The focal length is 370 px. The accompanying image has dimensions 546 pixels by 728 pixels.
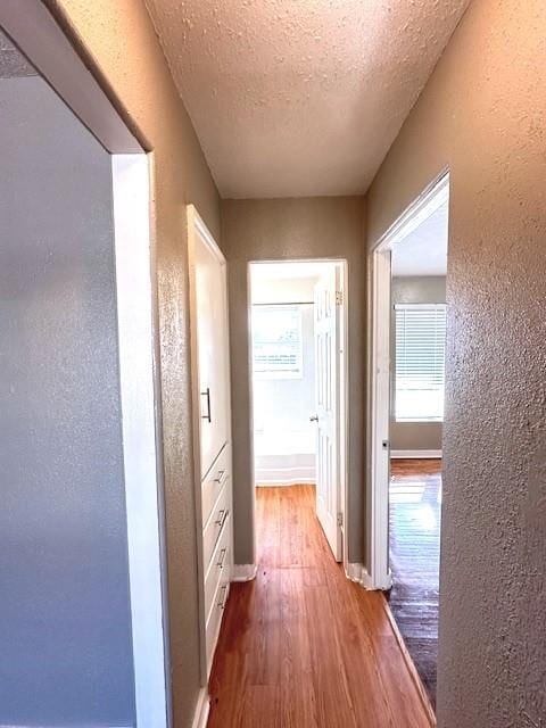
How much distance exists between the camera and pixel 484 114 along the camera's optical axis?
35.0 inches

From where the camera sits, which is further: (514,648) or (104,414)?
(104,414)

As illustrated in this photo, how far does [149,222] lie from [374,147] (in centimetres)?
118

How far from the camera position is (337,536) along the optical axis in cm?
247

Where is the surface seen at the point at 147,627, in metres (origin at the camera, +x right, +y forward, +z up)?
(-0.36, 1.06, -0.75)

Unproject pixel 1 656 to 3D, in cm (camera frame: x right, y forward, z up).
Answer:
(-100, 137, -108)

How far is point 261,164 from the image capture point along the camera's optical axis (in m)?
1.79

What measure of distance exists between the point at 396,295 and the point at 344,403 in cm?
286

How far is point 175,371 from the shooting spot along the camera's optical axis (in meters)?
1.23

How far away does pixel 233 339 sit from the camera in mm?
2258

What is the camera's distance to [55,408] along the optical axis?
130cm

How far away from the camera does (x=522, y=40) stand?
74cm

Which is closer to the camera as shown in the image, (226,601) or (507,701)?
(507,701)

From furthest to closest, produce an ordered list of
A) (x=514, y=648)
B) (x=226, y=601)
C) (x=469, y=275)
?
(x=226, y=601), (x=469, y=275), (x=514, y=648)

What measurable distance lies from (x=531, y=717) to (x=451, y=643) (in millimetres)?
381

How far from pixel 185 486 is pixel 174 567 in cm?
25

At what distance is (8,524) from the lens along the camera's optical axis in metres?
1.34

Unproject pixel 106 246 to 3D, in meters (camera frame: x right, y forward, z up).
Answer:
(-0.57, 1.26, 0.40)

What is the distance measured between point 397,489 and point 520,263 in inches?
134

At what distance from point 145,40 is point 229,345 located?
1.48 m

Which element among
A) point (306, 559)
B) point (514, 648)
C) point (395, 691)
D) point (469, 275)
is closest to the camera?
point (514, 648)

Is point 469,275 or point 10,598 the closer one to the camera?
point 469,275

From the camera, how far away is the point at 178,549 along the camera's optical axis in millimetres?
1197
